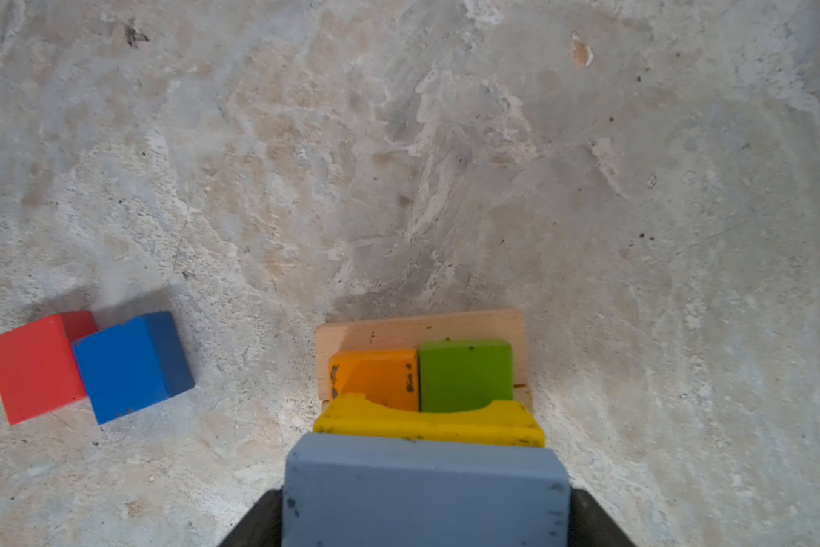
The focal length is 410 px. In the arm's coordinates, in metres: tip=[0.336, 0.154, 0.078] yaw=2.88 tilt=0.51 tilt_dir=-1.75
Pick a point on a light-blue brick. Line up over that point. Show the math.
Light-blue brick: at (422, 524)
Spot straight below the gripper: (419, 516)
Offset right in the image ≈ 0.002 m
Offset up in the image ≈ 0.005 m
Image right, in the arm's axes = (cos(yaw), sin(yaw)) = (cos(2.88), sin(2.88)) = (-0.966, 0.259)
Image up, in the arm's axes = (-sin(yaw), cos(yaw)) = (-0.259, -0.966)
Move = offset right × image right + offset up × image up = 0.002 × (-0.966, 0.259) + 0.005 × (-0.259, -0.966) = (-0.003, -0.004) m
New position = tip + move = (0.336, 0.154) + (-0.003, -0.004) = (0.333, 0.150) m
Distance to move = √((-0.003)² + (-0.004)²) = 0.005 m
Lined up before the move (within 0.02 m)? 0.005 < 0.02, so yes
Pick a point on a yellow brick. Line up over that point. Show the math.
Yellow brick: at (503, 423)
Spot straight below the gripper: (419, 516)
Offset right in the image ≈ 0.022 m
Offset up in the image ≈ 0.016 m
Image right, in the arm's axes = (cos(yaw), sin(yaw)) = (cos(2.88), sin(2.88)) = (-0.966, 0.259)
Image up, in the arm's axes = (-sin(yaw), cos(yaw)) = (-0.259, -0.966)
Move = offset right × image right + offset up × image up = 0.022 × (-0.966, 0.259) + 0.016 × (-0.259, -0.966) = (-0.025, -0.010) m
New position = tip + move = (0.336, 0.154) + (-0.025, -0.010) = (0.311, 0.144) m
Distance to move = √((-0.025)² + (-0.010)²) = 0.027 m
Lined up before the move (within 0.02 m)? 0.027 ≥ 0.02, so no
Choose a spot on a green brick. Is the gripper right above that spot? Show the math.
Green brick: at (466, 370)
Spot straight below the gripper: (419, 516)
Offset right in the image ≈ 0.014 m
Offset up in the image ≈ 0.025 m
Image right, in the arm's axes = (cos(yaw), sin(yaw)) = (cos(2.88), sin(2.88)) = (-0.966, 0.259)
Image up, in the arm's axes = (-sin(yaw), cos(yaw)) = (-0.259, -0.966)
Move = offset right × image right + offset up × image up = 0.014 × (-0.966, 0.259) + 0.025 × (-0.259, -0.966) = (-0.020, -0.021) m
New position = tip + move = (0.336, 0.154) + (-0.020, -0.021) = (0.316, 0.133) m
Distance to move = √((-0.020)² + (-0.021)²) = 0.029 m
Lined up (within 0.02 m)? 0.029 ≥ 0.02, so no
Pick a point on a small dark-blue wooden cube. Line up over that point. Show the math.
Small dark-blue wooden cube: at (131, 360)
Spot straight below the gripper: (419, 516)
Offset right in the image ≈ -0.105 m
Offset up in the image ≈ 0.027 m
Image right, in the arm's axes = (cos(yaw), sin(yaw)) = (cos(2.88), sin(2.88)) = (-0.966, 0.259)
Image up, in the arm's axes = (-sin(yaw), cos(yaw)) = (-0.259, -0.966)
Move = offset right × image right + offset up × image up = -0.105 × (-0.966, 0.259) + 0.027 × (-0.259, -0.966) = (0.094, -0.053) m
New position = tip + move = (0.336, 0.154) + (0.094, -0.053) = (0.430, 0.101) m
Distance to move = √(0.094² + (-0.053)²) = 0.108 m
Lined up before the move (within 0.02 m)? 0.108 ≥ 0.02, so no
